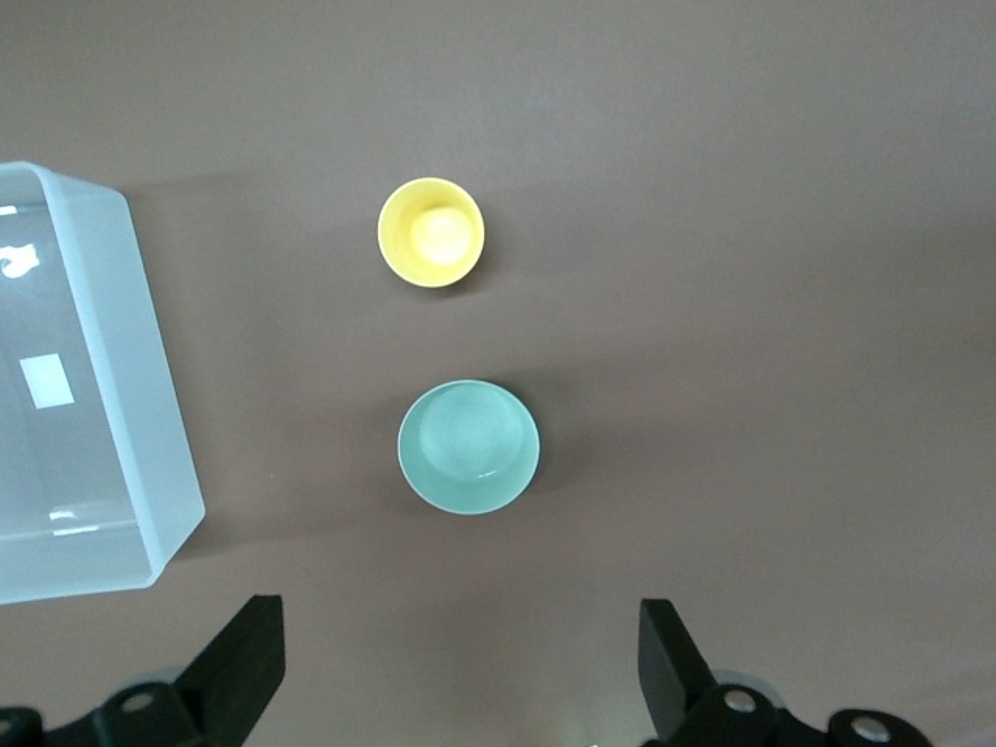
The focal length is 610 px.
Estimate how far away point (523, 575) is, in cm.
59.3
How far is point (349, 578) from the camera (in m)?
0.592
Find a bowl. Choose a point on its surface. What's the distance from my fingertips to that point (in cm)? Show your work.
Where the fingertips would meet: pixel (465, 608), depth ~ 16.4 cm
Bowl: pixel (469, 436), depth ~ 55.4 cm
Forward = object depth - fingertip depth = 55.4 - 16.4 = 39.0 cm
Right of the fingertips ~ -2.1 cm
Down from the fingertips ~ -1.1 cm
Straight-line distance = sqrt(forward**2 + right**2 + down**2) = sqrt(39.0**2 + (-2.1)**2 + (-1.1)**2) = 39.1 cm
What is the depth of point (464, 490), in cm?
55.3
